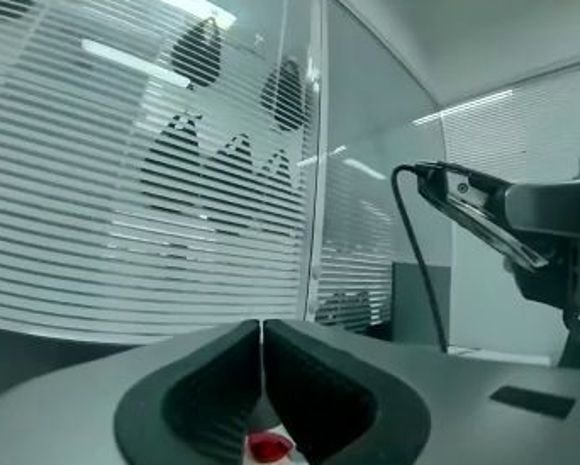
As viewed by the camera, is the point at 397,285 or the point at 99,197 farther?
the point at 397,285

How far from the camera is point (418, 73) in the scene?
1.43m

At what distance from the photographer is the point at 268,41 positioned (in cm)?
65.5

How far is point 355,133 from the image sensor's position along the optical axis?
89.3 centimetres

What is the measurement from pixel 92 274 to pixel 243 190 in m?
0.37

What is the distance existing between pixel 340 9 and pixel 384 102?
0.48 meters

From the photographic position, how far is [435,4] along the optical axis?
1616mm

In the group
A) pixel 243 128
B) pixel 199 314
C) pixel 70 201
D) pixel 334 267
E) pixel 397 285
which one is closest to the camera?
pixel 70 201

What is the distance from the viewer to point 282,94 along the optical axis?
2.260 feet

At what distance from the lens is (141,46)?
42.0 cm

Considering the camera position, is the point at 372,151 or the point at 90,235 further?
the point at 372,151

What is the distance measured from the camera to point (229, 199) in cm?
57.9

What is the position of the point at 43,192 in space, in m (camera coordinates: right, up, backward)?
(-0.428, 0.057, -0.323)

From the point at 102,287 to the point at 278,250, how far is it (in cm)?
41.6

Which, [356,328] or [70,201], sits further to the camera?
[356,328]

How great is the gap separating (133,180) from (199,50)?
1.237 feet

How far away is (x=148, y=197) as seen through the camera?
45.7cm

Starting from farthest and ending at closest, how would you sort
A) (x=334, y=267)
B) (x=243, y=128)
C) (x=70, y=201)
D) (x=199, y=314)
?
(x=334, y=267) > (x=243, y=128) > (x=199, y=314) > (x=70, y=201)

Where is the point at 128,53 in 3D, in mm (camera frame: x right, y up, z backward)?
(-345, 384, -403)

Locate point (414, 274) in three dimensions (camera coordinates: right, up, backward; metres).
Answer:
(0.393, -0.136, -0.788)

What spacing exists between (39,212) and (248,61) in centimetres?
62.7

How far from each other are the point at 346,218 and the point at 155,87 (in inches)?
26.32

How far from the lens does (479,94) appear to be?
4.768 feet
